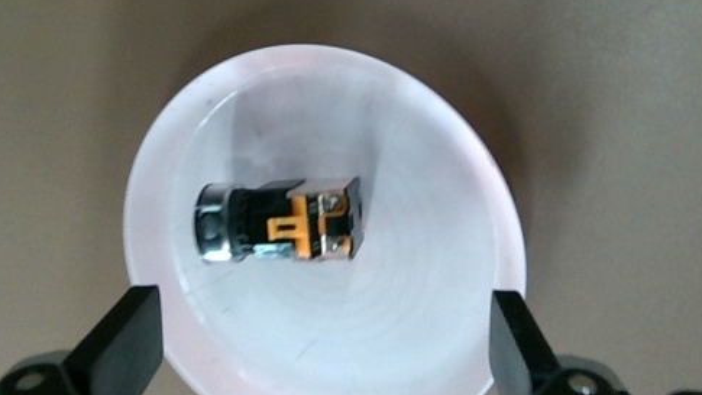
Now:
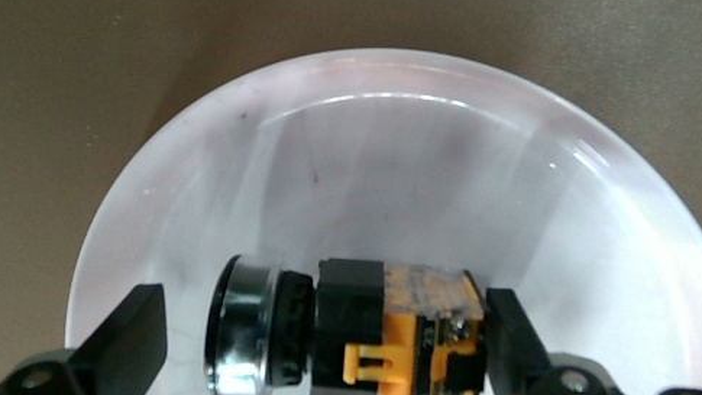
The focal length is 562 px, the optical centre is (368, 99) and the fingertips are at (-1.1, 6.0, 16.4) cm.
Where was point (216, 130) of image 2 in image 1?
[192, 112]
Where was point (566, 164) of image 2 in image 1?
[403, 105]
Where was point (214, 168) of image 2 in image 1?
[197, 136]
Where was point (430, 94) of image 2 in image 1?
[318, 71]
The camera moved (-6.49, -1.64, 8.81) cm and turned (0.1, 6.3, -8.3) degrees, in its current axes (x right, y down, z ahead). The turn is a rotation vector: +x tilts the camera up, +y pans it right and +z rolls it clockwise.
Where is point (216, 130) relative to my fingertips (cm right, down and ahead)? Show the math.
In image 1: (192, 112)
Lens distortion: small
With the camera's turn undone = (192, 112) rotated by (-0.1, -6.3, 8.3) degrees = (122, 82)
Disparity in x = 122 − 216 = -94 px
Pixels from centre = 122 − 368 = -246 px
Depth = (focal length × move right − pixels from centre × move ahead) ÷ disparity = (562 × (-6.49) − (-246) × 8.81) ÷ (-94) = (-3647.38 − (-2167.26)) ÷ (-94) = -1480.12 ÷ (-94) = 15.7 cm
Right of the camera = (x − centre x) × depth ÷ focal length = (216 − 368) × 15.7 ÷ 562 = -4.2 cm
Down from the camera = (y − centre y) × depth ÷ focal length = (130 − 99) × 15.7 ÷ 562 = 0.9 cm
Offset = (right, down, depth) − fingertips = (-4.2, 0.9, 15.7) − (-1.1, 6.0, 16.4) = (-3.1, -5.1, -0.7) cm
Between the fingers? no
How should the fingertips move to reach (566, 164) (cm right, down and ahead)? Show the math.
In image 1: (403, 105)
Lens distortion: small
With the camera's turn undone = (403, 105) rotated by (-0.1, -6.3, 8.3) degrees = (340, 106)
Disparity in x = 340 − 566 = -226 px
Pixels from centre = 340 − 368 = -28 px
Depth = (focal length × move right − pixels from centre × move ahead) ÷ disparity = (562 × (-6.49) − (-28) × 8.81) ÷ (-226) = (-3647.38 − (-246.68)) ÷ (-226) = -3400.7 ÷ (-226) = 15.0 cm
Right of the camera = (x − centre x) × depth ÷ focal length = (566 − 368) × 15.0 ÷ 562 = 5.3 cm
Down from the camera = (y − centre y) × depth ÷ focal length = (164 − 99) × 15.0 ÷ 562 = 1.7 cm
Offset = (right, down, depth) − fingertips = (5.3, 1.7, 15.0) − (-1.1, 6.0, 16.4) = (6.4, -4.3, -1.4) cm
Between the fingers? no
